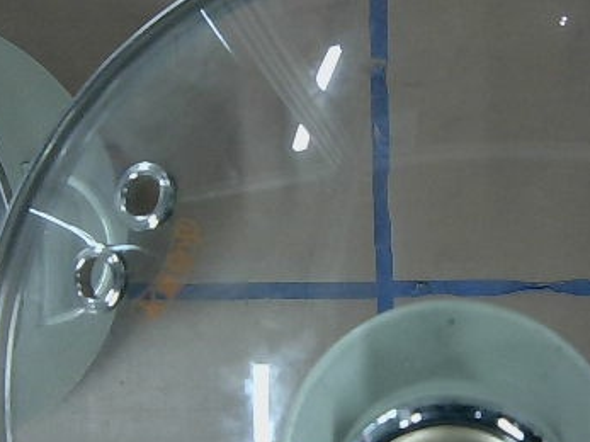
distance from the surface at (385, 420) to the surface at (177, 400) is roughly 29.7 cm
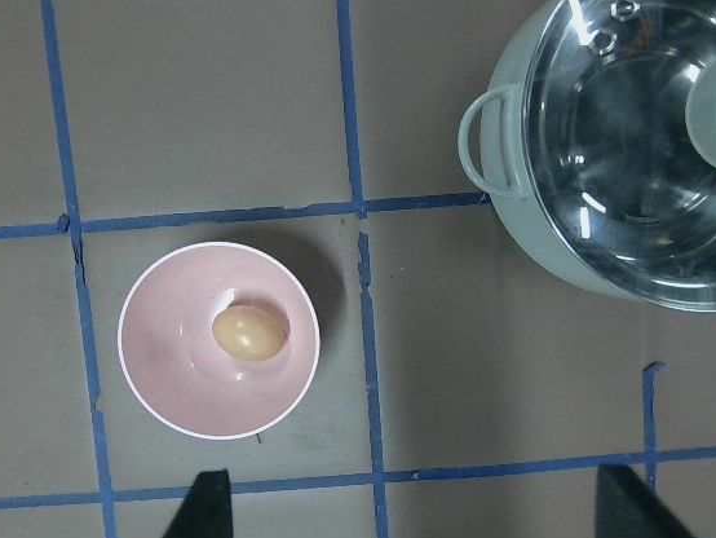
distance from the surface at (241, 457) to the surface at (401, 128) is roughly 31.2 cm
